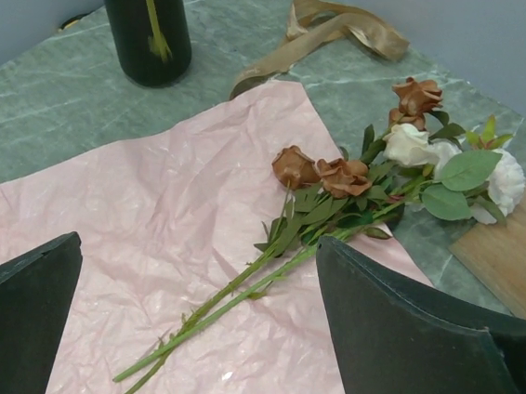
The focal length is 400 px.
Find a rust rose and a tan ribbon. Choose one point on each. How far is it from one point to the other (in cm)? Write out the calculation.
Rust rose: at (293, 164), depth ≈ 43.4 cm
Tan ribbon: at (353, 20), depth ≈ 53.7 cm
Offset in the image plane ≈ 22.5 cm
Depth offset = 53.7 - 43.4 = 10.3 cm
Total distance = sqrt(offset in the image plane^2 + depth offset^2) = sqrt(22.5^2 + 10.3^2) = 24.7 cm
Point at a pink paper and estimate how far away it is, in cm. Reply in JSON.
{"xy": [164, 197], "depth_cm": 45.7}
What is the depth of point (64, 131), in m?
0.509
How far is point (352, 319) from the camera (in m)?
0.111
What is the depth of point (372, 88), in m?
0.522
